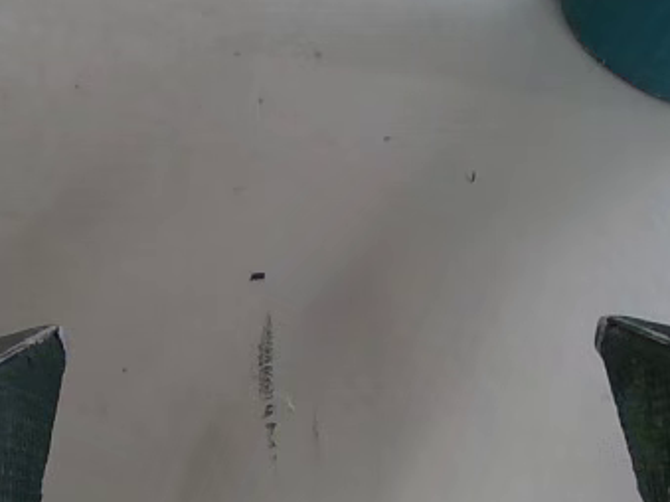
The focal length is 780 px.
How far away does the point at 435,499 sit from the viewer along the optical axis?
13.6cm

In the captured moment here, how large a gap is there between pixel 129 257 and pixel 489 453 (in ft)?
0.254

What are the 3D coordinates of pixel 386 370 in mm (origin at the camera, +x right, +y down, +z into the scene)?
(9, 23, 149)

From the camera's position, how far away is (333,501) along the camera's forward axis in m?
0.133

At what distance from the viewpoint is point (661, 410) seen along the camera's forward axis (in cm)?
9.2

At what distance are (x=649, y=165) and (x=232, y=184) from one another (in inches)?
4.02

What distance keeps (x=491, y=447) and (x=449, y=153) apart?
0.235 ft

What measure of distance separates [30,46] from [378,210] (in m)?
0.090

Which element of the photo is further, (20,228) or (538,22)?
(538,22)

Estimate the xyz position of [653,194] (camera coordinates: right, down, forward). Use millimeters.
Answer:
(74, -13, 191)

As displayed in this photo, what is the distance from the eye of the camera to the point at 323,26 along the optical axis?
199mm

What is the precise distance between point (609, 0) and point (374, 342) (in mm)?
114

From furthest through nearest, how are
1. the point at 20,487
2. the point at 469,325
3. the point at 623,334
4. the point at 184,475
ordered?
the point at 469,325 > the point at 184,475 > the point at 623,334 > the point at 20,487

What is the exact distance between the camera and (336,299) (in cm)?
15.6

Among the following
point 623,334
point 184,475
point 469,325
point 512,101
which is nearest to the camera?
point 623,334

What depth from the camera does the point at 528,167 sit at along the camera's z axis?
18.8 centimetres

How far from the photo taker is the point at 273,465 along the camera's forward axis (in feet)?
0.442

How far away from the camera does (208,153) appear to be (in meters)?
0.171

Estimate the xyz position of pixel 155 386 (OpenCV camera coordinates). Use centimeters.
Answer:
(-3.2, 2.4, 13.8)

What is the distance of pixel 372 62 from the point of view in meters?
0.196

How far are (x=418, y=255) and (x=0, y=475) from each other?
0.106 m

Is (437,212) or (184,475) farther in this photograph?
(437,212)

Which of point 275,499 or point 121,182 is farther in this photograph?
point 121,182
